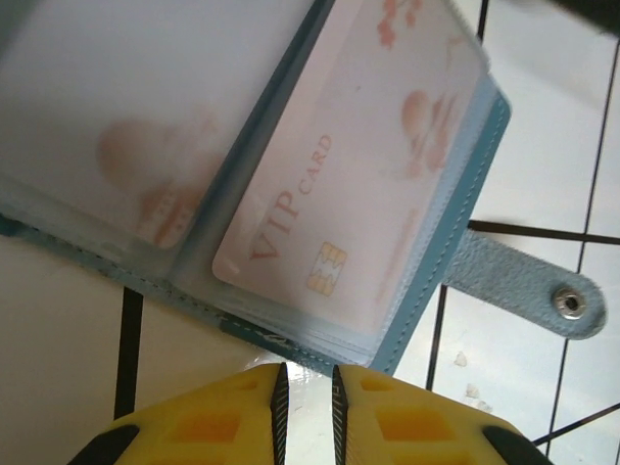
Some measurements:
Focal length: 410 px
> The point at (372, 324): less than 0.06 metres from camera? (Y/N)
N
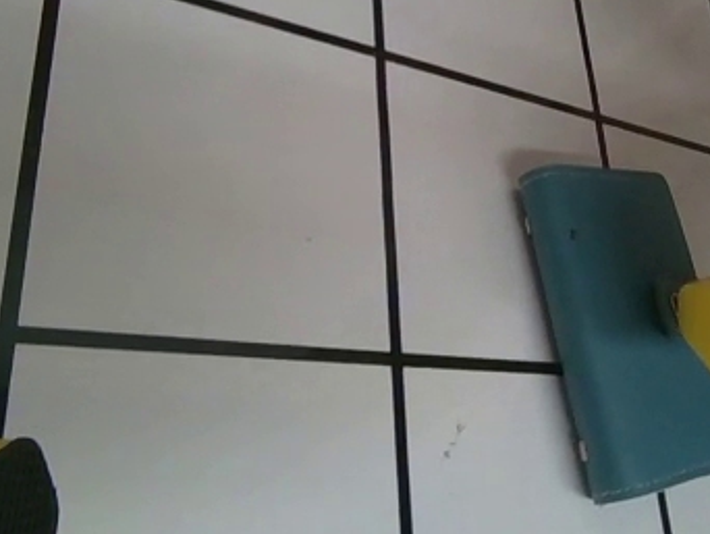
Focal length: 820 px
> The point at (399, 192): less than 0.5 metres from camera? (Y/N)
Y
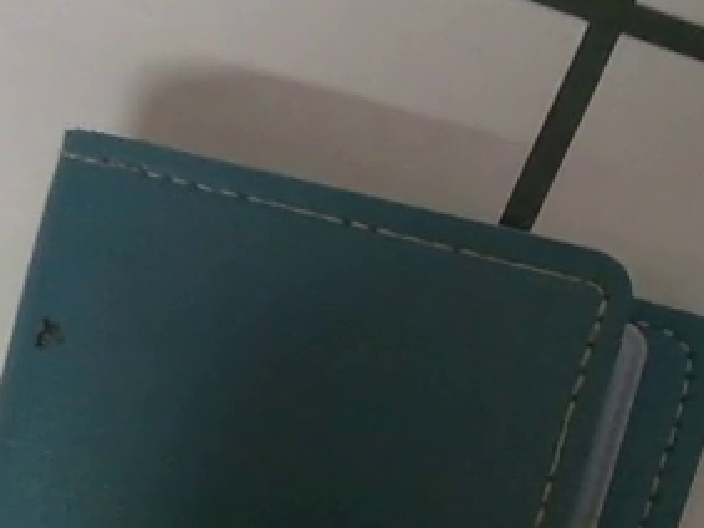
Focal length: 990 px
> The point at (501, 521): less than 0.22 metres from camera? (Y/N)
Y
